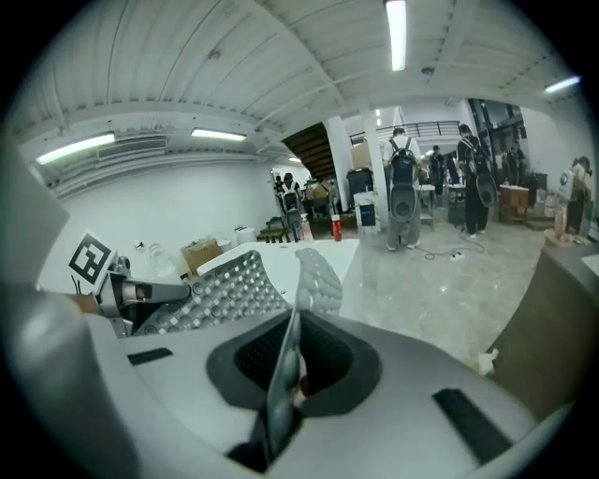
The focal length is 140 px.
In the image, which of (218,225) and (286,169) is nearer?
(218,225)

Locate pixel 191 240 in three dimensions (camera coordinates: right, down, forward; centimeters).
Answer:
(-252.0, -0.1, 273.7)

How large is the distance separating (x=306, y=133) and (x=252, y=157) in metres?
1.731

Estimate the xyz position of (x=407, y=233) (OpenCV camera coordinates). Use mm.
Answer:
(1499, -107, 1728)

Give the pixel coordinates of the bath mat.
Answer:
(226,282)

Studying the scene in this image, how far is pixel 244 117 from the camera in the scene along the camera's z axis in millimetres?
2096

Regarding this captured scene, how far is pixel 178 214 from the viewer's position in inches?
97.82

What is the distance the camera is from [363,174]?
285.1cm

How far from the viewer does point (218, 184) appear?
3.276 metres

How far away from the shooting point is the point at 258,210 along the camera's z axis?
14.683 feet

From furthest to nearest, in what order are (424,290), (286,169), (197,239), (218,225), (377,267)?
(286,169) → (218,225) → (197,239) → (377,267) → (424,290)

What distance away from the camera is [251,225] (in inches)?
166.00

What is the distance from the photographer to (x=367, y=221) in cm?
259.6

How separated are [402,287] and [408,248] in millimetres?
920

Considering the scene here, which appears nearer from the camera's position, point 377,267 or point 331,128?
point 377,267

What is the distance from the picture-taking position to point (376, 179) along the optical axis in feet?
8.337

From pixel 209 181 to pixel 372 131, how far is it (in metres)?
3.934

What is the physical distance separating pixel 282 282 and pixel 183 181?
3.526 meters
